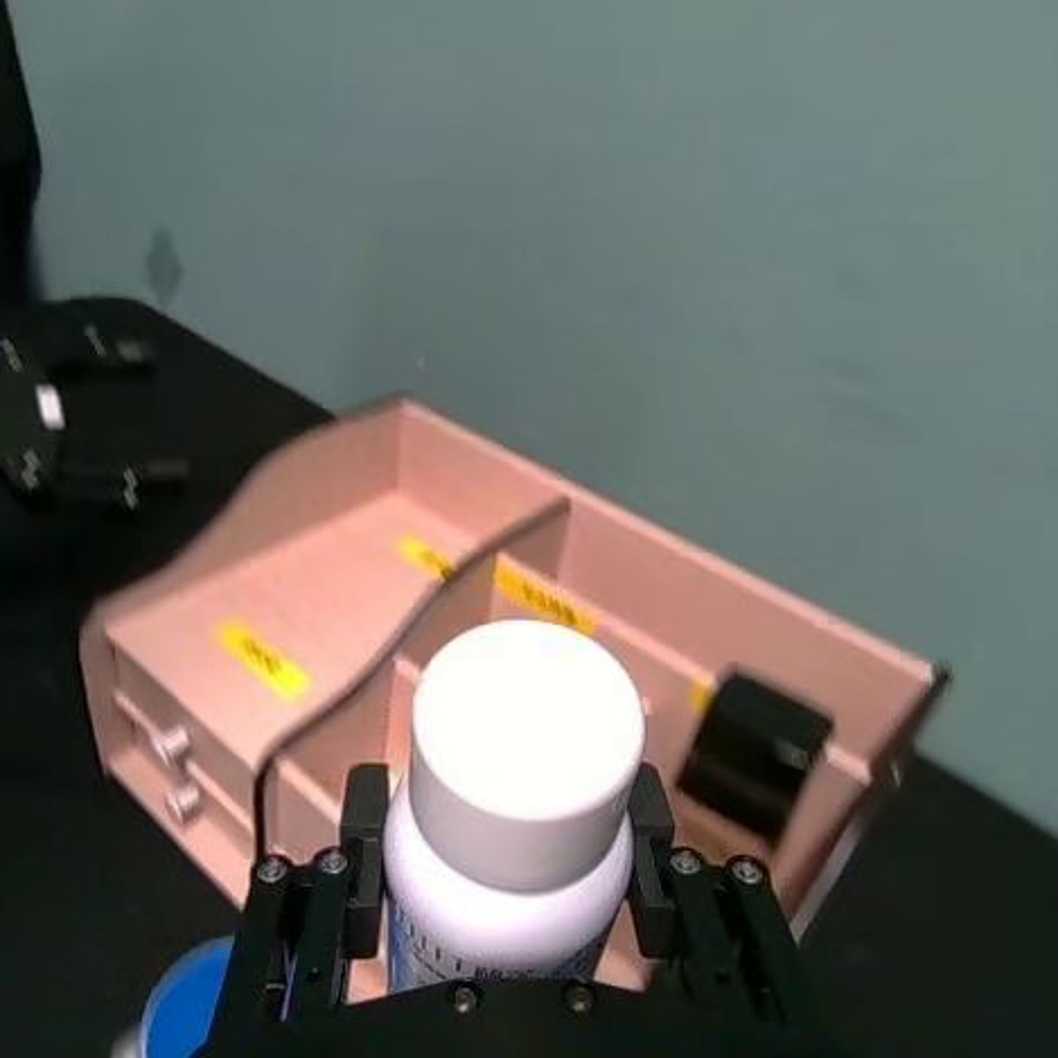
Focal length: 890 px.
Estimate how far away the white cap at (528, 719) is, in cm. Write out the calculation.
Real size ≈ 4.0 cm
Edges: (517, 890), (536, 620)
Size in the image = √((536 - 517)² + (890 - 620)²) = 271 px
Depth = focal length × real size / size in the image = 890 × 4.0 / 271 = 13.1 cm
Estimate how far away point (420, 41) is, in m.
0.549
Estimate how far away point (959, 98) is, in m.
0.372
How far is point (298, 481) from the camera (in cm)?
41.7
